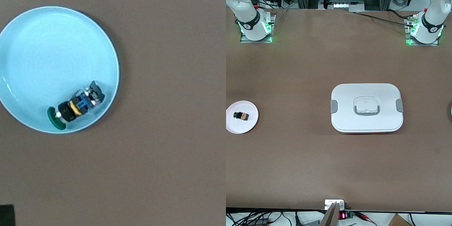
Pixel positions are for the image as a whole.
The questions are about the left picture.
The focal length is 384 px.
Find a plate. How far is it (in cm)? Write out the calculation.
Location: (43, 57)
Endpoints: (55, 6), (55, 133)
Apparent span = 133 - 6 = 127 px
Actual span ~ 18.2 cm
Depth = focal length * actual span / apparent span = 384 * 18.2 / 127 = 55.0 cm
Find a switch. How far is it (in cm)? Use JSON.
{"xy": [78, 106], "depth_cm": 52.7}
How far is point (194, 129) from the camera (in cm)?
56.9
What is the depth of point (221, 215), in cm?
59.0
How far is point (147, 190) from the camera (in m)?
0.588
